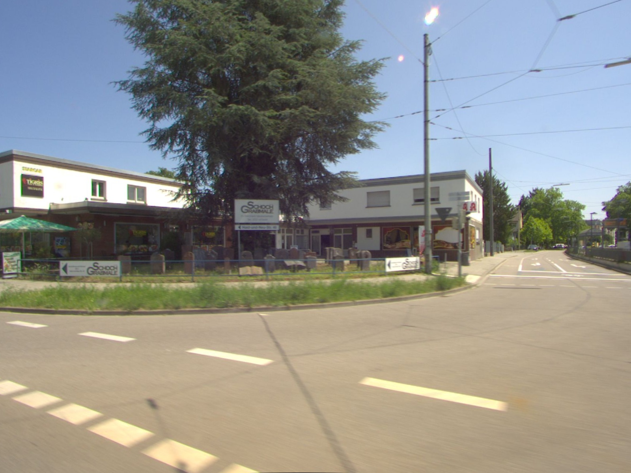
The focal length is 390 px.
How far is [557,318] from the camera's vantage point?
8.73 metres

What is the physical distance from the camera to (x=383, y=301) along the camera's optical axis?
1167 centimetres

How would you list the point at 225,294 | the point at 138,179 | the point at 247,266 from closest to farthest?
the point at 225,294, the point at 247,266, the point at 138,179

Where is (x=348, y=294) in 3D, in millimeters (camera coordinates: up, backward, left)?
(-1698, -11843, -996)

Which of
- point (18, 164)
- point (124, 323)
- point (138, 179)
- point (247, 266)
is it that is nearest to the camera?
point (124, 323)

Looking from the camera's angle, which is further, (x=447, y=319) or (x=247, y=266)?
(x=247, y=266)

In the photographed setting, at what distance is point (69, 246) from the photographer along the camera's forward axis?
81.3 ft

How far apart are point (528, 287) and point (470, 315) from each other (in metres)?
8.35

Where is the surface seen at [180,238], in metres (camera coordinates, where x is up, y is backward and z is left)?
(-0.12, -23.54, 8.32)

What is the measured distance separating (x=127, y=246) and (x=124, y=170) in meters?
6.69

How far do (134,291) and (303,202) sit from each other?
14647 millimetres

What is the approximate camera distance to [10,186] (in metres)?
22.6

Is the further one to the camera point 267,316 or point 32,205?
point 32,205

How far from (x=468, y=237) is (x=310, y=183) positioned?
1682cm

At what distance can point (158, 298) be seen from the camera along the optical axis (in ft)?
33.1

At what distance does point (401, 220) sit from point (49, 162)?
2684 centimetres

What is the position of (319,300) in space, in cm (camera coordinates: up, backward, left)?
(-175, -1092, -11)

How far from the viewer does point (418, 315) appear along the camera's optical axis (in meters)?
9.40

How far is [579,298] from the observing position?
12.0 metres

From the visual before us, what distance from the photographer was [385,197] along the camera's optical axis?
34.1 metres

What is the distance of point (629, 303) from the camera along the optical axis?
11.0 metres

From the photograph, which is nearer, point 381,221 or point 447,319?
point 447,319

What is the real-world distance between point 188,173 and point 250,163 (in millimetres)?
5570
